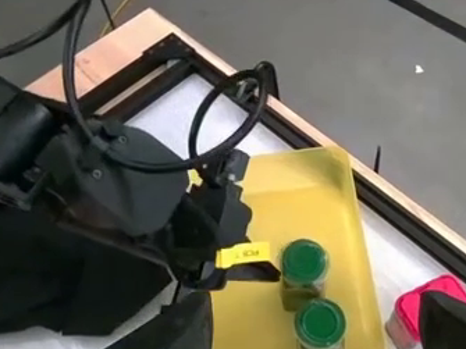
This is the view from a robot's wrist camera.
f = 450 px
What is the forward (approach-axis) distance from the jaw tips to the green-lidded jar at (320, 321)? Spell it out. twenty-four centimetres
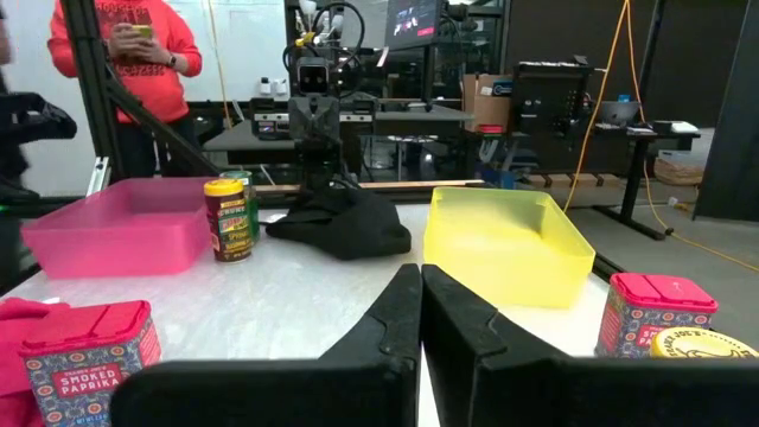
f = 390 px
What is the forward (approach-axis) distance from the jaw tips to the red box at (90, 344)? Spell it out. ten centimetres
